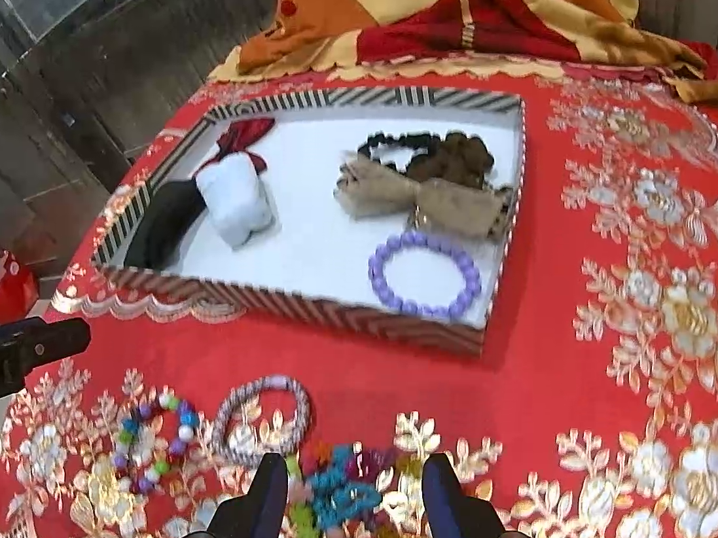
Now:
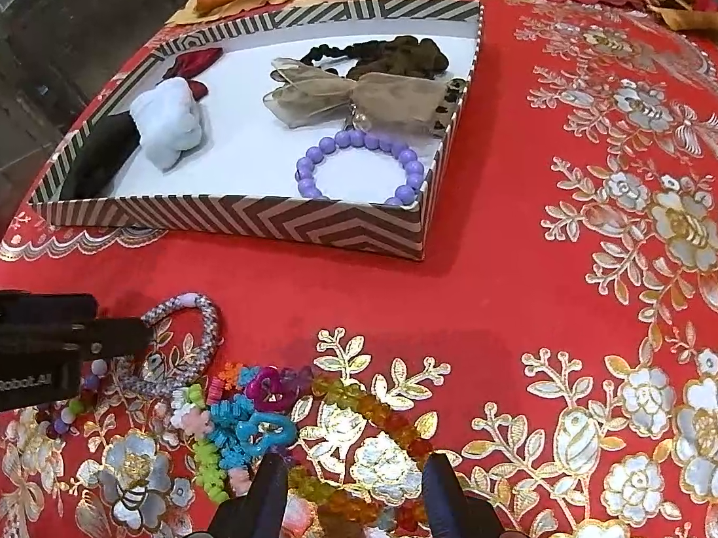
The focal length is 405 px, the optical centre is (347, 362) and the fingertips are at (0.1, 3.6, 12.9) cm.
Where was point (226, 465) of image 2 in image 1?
[322, 525]
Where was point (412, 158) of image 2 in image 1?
[469, 264]
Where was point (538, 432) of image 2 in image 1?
[567, 495]
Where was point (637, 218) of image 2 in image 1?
[650, 314]
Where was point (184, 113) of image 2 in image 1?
[255, 197]
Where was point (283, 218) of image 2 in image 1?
[367, 319]
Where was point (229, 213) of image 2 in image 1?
[317, 309]
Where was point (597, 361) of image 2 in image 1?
[613, 438]
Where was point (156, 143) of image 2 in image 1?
[228, 222]
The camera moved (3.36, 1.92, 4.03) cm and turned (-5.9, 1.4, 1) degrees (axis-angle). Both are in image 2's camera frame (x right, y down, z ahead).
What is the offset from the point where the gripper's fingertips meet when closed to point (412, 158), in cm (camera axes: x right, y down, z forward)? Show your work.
Match in image 1: (469, 264)
Lens distortion: too large to triangulate
Depth ≈ 18.3 cm
Right of the camera ≈ 3.2 cm
Down from the camera ≈ -10.3 cm
From the fingertips = (right, down, depth) - fingertips = (3.2, -10.3, 18.3) - (0.1, 3.6, 12.9) = (3.1, -13.9, 5.4) cm
Between the fingers? no
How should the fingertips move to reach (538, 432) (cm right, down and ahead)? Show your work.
Match in image 1: (567, 495)
Lens distortion: too large to triangulate
Depth ≈ 13.9 cm
Right of the camera ≈ 7.2 cm
Down from the camera ≈ 2.6 cm
From the fingertips = (right, down, depth) - fingertips = (7.2, 2.6, 13.9) - (0.1, 3.6, 12.9) = (7.1, -1.0, 1.0) cm
Between the fingers? no
